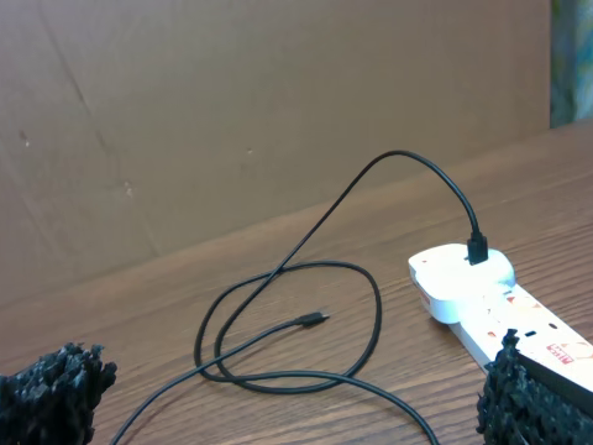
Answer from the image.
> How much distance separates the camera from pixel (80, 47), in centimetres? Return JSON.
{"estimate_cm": 51.7}
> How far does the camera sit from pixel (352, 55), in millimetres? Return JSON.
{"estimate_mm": 559}
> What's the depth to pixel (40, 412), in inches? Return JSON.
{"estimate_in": 2.9}
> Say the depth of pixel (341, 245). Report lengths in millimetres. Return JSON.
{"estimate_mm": 501}
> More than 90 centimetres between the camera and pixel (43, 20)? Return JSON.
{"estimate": false}
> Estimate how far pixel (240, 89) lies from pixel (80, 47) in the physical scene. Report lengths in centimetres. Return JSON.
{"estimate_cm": 21.1}
